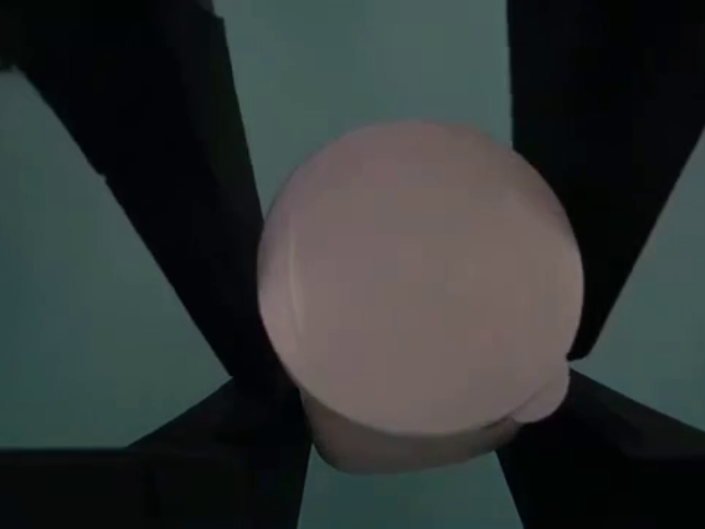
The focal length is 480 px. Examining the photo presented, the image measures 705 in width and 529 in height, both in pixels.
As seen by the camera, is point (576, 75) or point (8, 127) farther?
point (8, 127)

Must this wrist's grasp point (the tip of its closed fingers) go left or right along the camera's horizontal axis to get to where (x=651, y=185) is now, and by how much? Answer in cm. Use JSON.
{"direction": "right", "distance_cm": 2.6}

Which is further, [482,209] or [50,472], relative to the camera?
[482,209]

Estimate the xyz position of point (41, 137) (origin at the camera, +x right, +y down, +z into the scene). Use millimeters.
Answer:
(-152, -62, 232)

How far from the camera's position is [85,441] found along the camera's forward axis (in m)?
0.162

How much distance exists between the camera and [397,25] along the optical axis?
11.63 inches

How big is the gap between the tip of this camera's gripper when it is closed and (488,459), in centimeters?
8.3

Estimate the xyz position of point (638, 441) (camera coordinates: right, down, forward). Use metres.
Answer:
(0.035, 0.022, 0.057)

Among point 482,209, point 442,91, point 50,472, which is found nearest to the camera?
point 50,472

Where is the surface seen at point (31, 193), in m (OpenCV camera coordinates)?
(-0.145, -0.032, 0.215)

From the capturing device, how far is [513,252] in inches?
2.24

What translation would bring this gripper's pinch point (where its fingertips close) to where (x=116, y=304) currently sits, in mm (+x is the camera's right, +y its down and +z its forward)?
(-105, -4, 80)

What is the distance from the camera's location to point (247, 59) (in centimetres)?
27.1

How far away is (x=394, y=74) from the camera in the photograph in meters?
0.271

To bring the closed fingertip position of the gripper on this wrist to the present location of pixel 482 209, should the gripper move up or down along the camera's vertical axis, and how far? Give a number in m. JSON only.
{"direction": "up", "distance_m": 0.027}

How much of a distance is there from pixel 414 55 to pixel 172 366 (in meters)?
0.219

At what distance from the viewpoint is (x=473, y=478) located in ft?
0.533

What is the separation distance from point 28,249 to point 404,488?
0.589 feet

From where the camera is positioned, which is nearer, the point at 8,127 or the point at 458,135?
the point at 458,135

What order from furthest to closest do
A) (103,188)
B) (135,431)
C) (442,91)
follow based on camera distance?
(442,91) > (103,188) > (135,431)

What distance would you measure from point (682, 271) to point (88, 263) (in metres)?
0.259

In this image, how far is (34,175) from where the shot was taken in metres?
0.220

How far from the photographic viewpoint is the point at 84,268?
19.7cm

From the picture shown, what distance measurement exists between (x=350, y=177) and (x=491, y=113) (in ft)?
0.735

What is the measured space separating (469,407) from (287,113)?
0.732ft

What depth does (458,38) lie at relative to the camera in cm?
29.2

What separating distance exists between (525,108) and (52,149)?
0.237 meters
